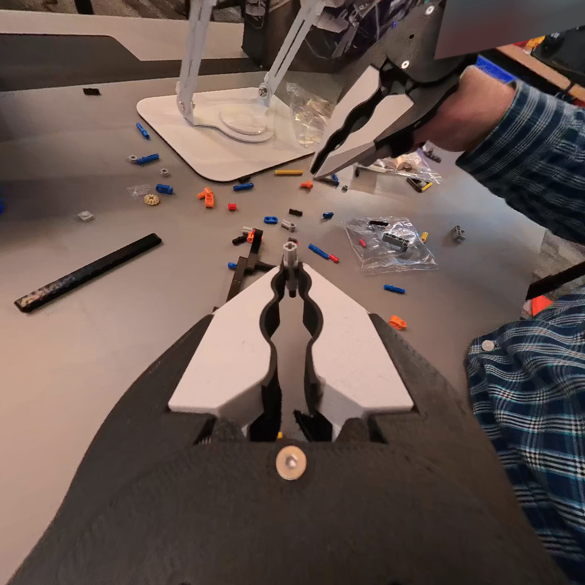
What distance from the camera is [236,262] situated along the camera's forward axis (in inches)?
9.23

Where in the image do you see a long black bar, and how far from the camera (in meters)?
[88,272], 0.184 meters

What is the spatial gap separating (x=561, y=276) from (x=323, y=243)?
0.63m

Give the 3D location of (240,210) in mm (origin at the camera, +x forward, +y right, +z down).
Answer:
(268, -57, -90)

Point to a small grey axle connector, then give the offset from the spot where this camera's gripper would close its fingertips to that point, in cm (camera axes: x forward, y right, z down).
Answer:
[290, 253], offset (-2.5, -0.1, -0.5)

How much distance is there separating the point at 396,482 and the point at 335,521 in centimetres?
1.4

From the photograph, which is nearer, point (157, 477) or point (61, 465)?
point (157, 477)

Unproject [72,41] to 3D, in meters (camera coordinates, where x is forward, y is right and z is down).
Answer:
(0.335, -0.300, -0.343)

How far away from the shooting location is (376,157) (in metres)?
0.26

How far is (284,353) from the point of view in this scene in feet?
0.67

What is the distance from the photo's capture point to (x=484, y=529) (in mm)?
41

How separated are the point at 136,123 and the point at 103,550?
1.221 feet

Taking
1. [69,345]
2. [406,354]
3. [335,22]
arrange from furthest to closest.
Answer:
[335,22] → [69,345] → [406,354]

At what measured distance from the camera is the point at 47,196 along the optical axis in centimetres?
21.3

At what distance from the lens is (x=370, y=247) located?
294 mm

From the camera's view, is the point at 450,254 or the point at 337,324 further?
the point at 450,254

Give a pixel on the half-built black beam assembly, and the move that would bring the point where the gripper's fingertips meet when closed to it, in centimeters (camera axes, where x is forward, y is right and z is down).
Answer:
(250, 259), offset (7.8, -4.0, -1.5)

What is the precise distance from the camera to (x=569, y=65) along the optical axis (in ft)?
3.96

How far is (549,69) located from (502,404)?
182.9cm

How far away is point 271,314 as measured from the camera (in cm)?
10.0
